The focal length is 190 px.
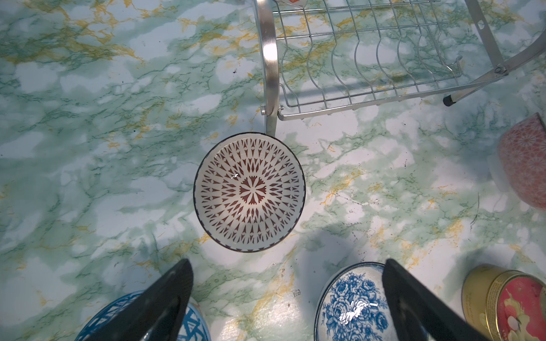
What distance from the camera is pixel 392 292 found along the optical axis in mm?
86

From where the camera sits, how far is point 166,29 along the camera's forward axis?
28.9 centimetres

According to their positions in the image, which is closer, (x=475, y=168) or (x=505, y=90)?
(x=475, y=168)

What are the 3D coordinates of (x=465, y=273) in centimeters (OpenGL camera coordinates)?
(27.4, -13.6, -27.0)

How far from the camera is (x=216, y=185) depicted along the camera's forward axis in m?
0.23

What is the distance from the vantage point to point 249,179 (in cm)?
25.2

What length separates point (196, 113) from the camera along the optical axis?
0.27m

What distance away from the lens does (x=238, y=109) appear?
0.28m

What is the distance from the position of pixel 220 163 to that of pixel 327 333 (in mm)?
218

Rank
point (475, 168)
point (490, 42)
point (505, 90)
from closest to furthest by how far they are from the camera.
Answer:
point (490, 42)
point (475, 168)
point (505, 90)

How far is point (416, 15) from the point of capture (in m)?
0.33

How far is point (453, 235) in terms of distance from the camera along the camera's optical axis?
0.907 ft

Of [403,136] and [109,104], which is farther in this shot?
[403,136]

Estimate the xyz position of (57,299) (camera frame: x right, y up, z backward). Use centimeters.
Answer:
(-23.2, -12.9, -23.2)

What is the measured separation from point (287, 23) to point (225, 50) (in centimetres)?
11.1

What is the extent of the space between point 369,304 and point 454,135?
28.1 cm

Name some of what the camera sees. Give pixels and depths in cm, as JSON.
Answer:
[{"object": "bench", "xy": [86, 146], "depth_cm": 25.7}, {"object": "blue floral bowl", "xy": [351, 305], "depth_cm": 24.4}, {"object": "blue geometric bowl", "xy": [195, 330], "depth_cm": 19.4}, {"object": "red-brown patterned bowl", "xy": [248, 191], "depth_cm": 25.0}, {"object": "dish rack", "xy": [357, 56], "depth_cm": 30.8}]

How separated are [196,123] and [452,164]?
15.52 inches
